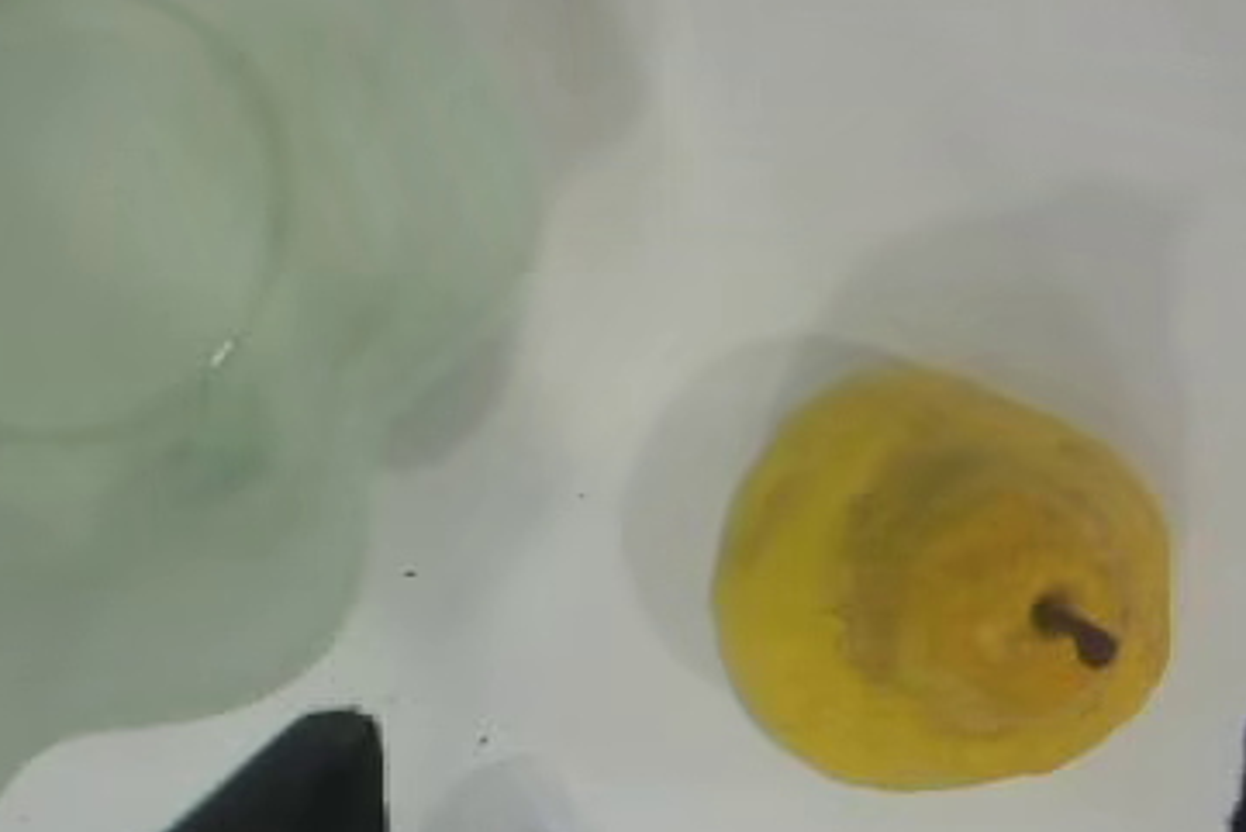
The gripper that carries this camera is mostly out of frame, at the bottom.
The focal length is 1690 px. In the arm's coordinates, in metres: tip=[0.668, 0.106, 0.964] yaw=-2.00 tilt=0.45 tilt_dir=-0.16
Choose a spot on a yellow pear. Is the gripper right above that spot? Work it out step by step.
Yellow pear: pixel (940, 578)
Where the gripper would land: (902, 662)
Error right in the picture ≈ 0.005 m
Error up in the picture ≈ 0.012 m
Picture right, in the arm's axes = (cos(yaw), sin(yaw)) = (cos(-2.00), sin(-2.00)) = (-0.416, -0.909)
Picture up, in the arm's axes = (-sin(yaw), cos(yaw)) = (0.909, -0.416)
Move = error right × picture right + error up × picture up = 0.005 × (-0.416, -0.909) + 0.012 × (0.909, -0.416) = (0.009, -0.010) m
New position = tip + move = (0.668, 0.106) + (0.009, -0.010) = (0.677, 0.096) m
Distance to move = √(0.009² + (-0.010)²) = 0.013 m
Lined up (within 0.02 m)? 0.013 < 0.02, so yes
